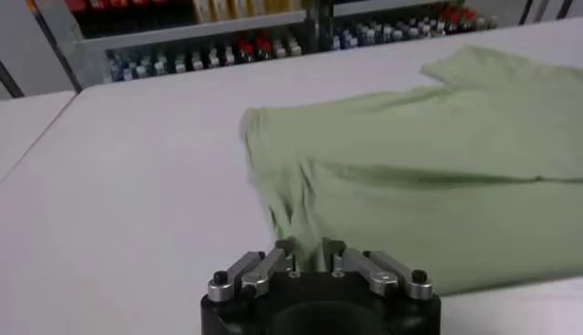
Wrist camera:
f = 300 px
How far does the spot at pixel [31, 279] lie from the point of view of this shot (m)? Approximately 0.268 m.
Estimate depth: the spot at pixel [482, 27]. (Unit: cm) Approximately 144.2 cm.
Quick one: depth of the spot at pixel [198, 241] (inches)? Approximately 11.4 in.
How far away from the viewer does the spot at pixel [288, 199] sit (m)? Approximately 0.315 m.
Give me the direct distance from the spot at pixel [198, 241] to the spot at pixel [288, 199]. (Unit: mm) Approximately 98 mm.
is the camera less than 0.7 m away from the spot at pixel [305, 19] No.
